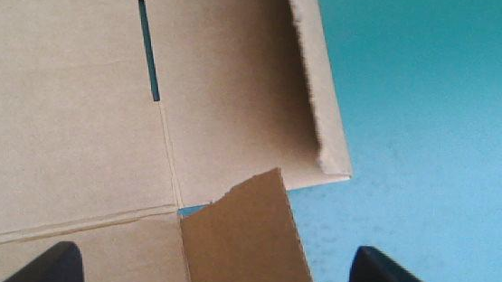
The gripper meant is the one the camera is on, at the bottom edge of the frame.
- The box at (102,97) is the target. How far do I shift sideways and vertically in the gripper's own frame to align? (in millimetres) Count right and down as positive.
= [-59, -20]
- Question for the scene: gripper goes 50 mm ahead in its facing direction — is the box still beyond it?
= yes
